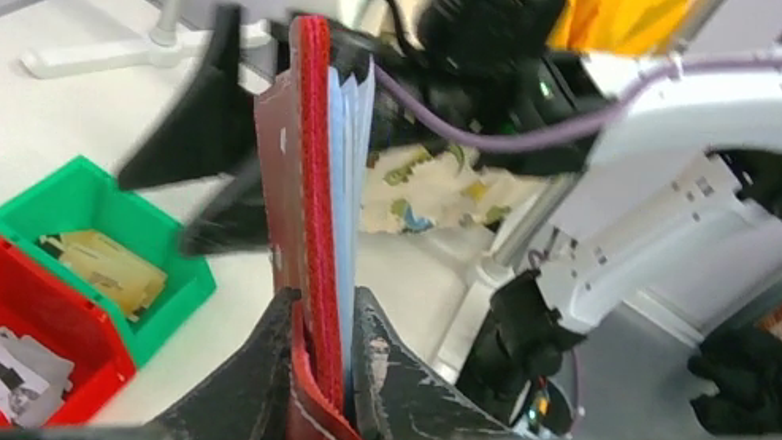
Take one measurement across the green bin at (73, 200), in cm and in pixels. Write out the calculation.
Real size: about 18.1 cm
Opposite edges: (40, 183), (183, 320)
Apparent size = sqrt((183 - 40)^2 + (320 - 183)^2) = 198 px
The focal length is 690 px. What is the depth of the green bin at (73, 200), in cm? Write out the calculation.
Depth = focal length * real size / apparent size = 690 * 18.1 / 198 = 63.1 cm
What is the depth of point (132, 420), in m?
0.586
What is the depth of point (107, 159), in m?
0.774
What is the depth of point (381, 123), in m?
0.358
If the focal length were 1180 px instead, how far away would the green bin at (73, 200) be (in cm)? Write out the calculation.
Depth = focal length * real size / apparent size = 1180 * 18.1 / 198 = 107.9 cm
